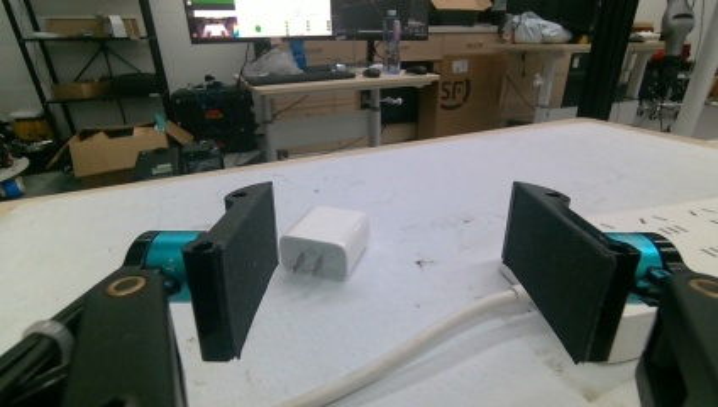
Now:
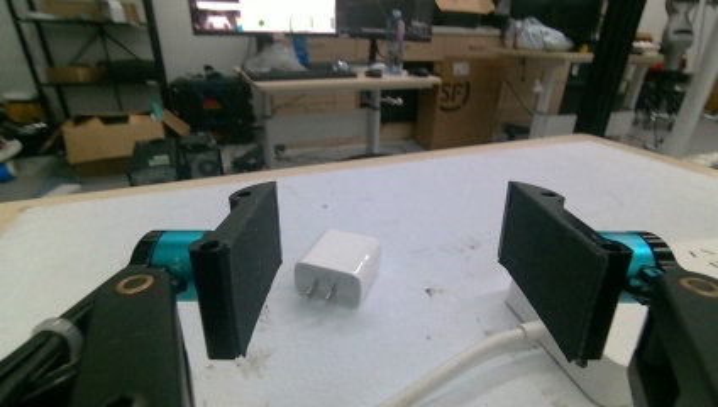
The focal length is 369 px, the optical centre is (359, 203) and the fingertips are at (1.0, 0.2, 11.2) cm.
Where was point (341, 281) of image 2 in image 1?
[326, 253]
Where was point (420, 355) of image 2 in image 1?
[409, 322]
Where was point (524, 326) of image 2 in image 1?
[515, 287]
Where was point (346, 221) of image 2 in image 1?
[337, 202]
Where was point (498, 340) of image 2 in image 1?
[488, 301]
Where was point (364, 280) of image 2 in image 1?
[351, 252]
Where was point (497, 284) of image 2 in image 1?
[490, 253]
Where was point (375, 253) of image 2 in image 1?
[362, 226]
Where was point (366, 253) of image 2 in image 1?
[353, 226]
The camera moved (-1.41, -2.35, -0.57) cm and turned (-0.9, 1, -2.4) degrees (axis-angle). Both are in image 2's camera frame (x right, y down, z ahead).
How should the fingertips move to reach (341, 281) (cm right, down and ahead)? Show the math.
Match in image 1: (326, 253)
Lens distortion: small
With the camera's turn undone = (326, 253) rotated by (0.9, -1, 2.4) degrees = (318, 246)
Shift in y = 246 - 281 = -35 px
Pixels from centre = 246 - 203 = 43 px
Depth = (focal length · move down - pixels from centre · move ahead) / shift = (369 · (-2.35) - 43 · (-0.57)) / (-35) = (-867.15 - (-24.51)) / (-35) = -842.64 / (-35) = 24.1 cm
Right of the camera = (x - centre x) · depth / focal length = (341 - 359) · 24.1 / 369 = -1.2 cm
Down from the camera = (y - centre y) · depth / focal length = (281 - 203) · 24.1 / 369 = 5.1 cm
From the fingertips = (right, down, depth) - fingertips = (-1.2, 5.1, 24.1) - (1.0, 0.2, 11.2) = (-2.2, 4.9, 12.9) cm
Is that point where the fingertips would close? no
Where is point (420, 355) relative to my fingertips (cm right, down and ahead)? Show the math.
Match in image 1: (409, 322)
Lens distortion: small
With the camera's turn undone = (409, 322) rotated by (0.9, -1, 2.4) degrees = (397, 317)
Shift in y = 317 - 355 = -38 px
Pixels from centre = 317 - 203 = 114 px
Depth = (focal length · move down - pixels from centre · move ahead) / shift = (369 · (-2.35) - 114 · (-0.57)) / (-38) = (-867.15 - (-64.98)) / (-38) = -802.17 / (-38) = 21.1 cm
Right of the camera = (x - centre x) · depth / focal length = (420 - 359) · 21.1 / 369 = 3.5 cm
Down from the camera = (y - centre y) · depth / focal length = (355 - 203) · 21.1 / 369 = 8.7 cm
From the fingertips = (right, down, depth) - fingertips = (3.5, 8.7, 21.1) - (1.0, 0.2, 11.2) = (2.5, 8.5, 9.9) cm
Is that point where the fingertips would close? no
